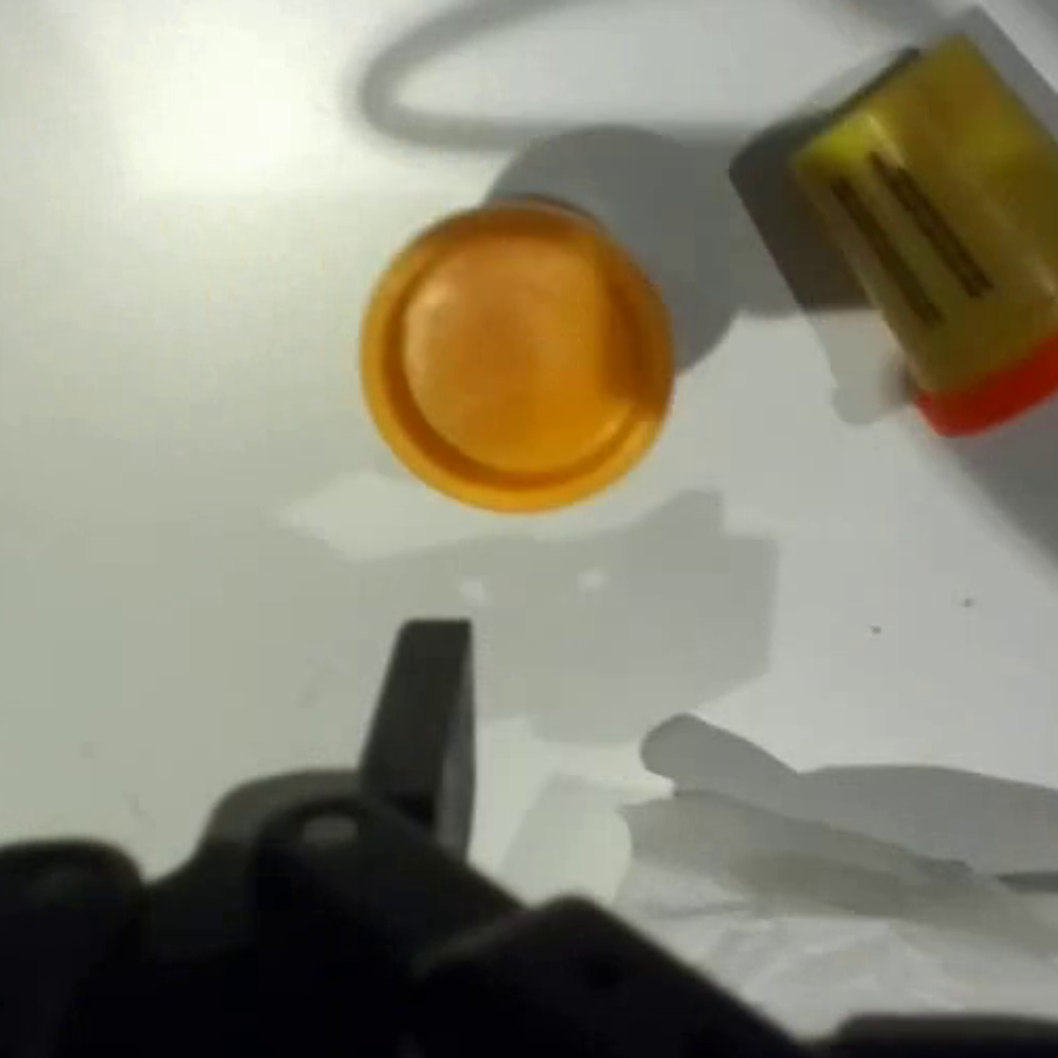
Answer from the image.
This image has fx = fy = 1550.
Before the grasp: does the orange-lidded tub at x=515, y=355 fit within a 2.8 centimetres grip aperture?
No.
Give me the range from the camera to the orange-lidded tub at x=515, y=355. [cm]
About 24.8 centimetres.
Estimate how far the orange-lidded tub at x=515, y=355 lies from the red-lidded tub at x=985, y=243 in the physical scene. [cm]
About 7.9 centimetres.
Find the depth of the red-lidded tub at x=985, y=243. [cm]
About 25.2 centimetres.
